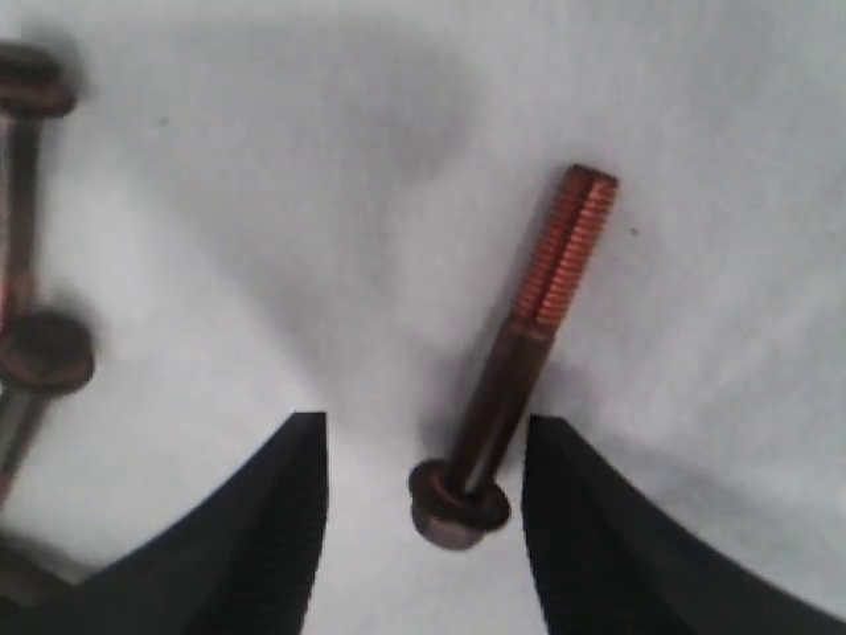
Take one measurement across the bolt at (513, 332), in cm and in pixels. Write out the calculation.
Actual size ≈ 7.1 cm
Edges: (442, 547), (567, 170)
Size in pixels = √((567 − 442)² + (547 − 170)²) = 397 px
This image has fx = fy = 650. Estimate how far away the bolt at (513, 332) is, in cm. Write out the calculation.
Distance from the camera = focal length × actual size ÷ size in pixels = 650 × 7.1 ÷ 397 = 11.6 cm
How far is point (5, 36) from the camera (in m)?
0.13
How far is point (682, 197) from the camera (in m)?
0.11
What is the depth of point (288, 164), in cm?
12.1
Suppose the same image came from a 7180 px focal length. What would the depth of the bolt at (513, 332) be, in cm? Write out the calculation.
Distance from the camera = focal length × actual size ÷ size in pixels = 7180 × 7.1 ÷ 397 = 128.4 cm
